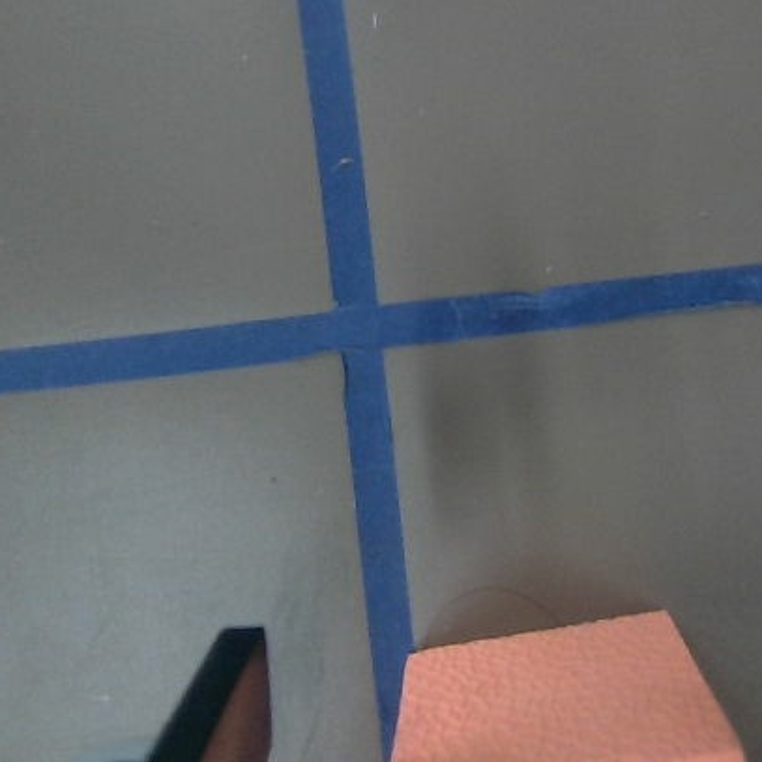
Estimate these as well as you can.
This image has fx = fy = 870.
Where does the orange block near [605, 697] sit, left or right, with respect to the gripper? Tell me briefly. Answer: With respect to the fingers, the orange block near [605, 697] is located on the right.
